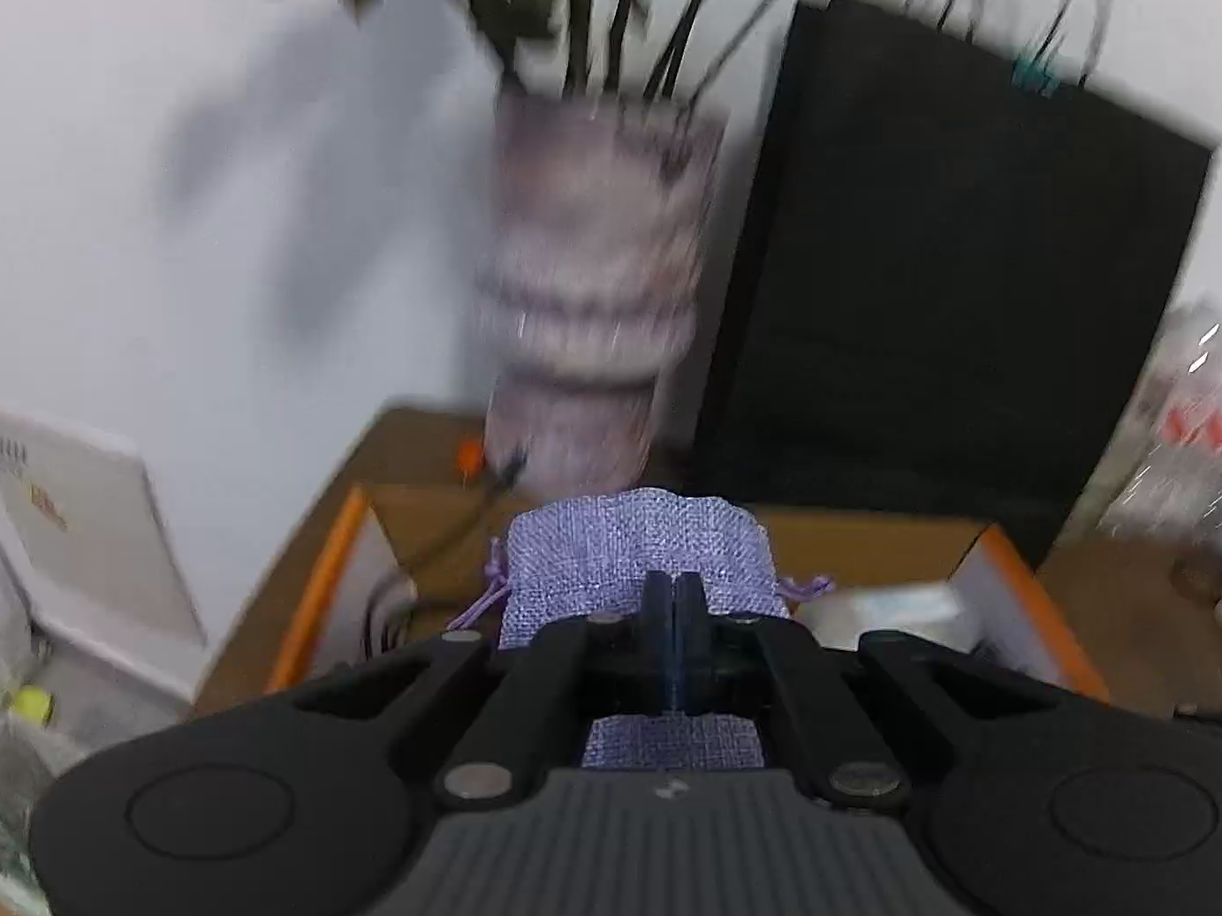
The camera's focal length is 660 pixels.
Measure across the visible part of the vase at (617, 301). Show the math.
Physical size ≈ 11.7 cm
Edges: (479, 287), (693, 309)
Size in the image = √((693 - 479)² + (309 - 287)²) = 215 px
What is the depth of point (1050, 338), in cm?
33.6
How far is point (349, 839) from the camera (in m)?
0.045
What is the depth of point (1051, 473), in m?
0.374
